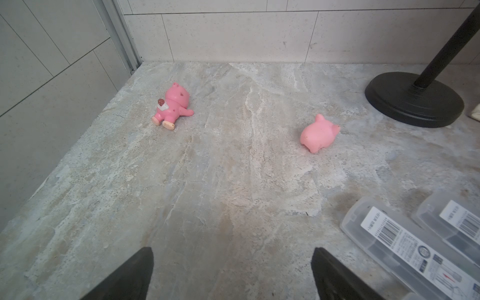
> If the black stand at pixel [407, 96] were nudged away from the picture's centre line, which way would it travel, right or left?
right
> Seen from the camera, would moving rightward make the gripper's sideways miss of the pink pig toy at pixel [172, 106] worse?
yes
